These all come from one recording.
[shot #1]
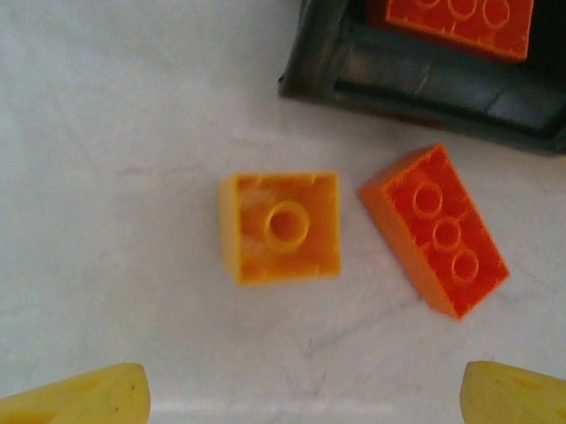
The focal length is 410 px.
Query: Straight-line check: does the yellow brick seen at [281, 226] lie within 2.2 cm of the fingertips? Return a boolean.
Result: False
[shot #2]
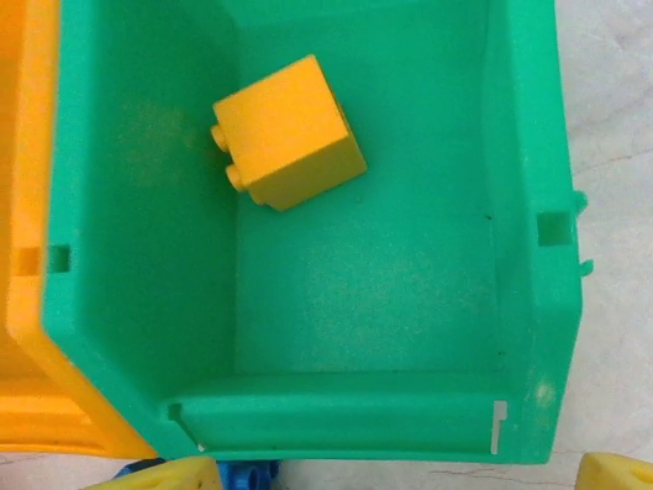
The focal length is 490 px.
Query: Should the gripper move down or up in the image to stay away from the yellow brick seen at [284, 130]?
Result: Down.
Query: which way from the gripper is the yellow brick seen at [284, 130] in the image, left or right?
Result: Left.
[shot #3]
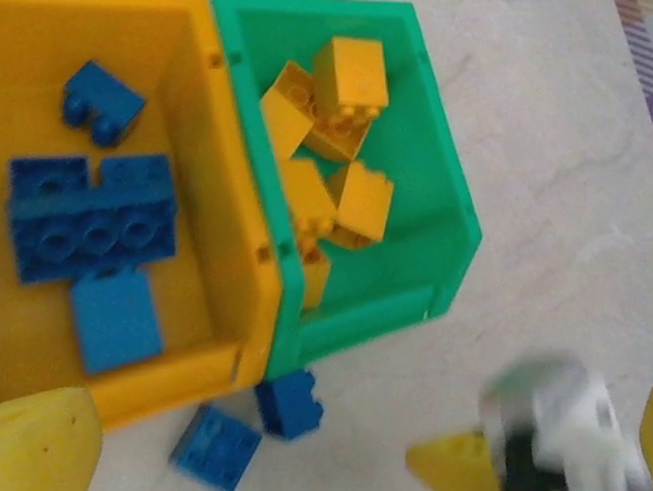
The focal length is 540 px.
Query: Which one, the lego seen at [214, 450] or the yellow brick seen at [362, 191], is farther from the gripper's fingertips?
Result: The yellow brick.
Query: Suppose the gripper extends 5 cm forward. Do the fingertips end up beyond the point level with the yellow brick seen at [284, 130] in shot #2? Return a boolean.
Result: False
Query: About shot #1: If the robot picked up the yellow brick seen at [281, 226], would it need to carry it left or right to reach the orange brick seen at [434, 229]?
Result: Right.
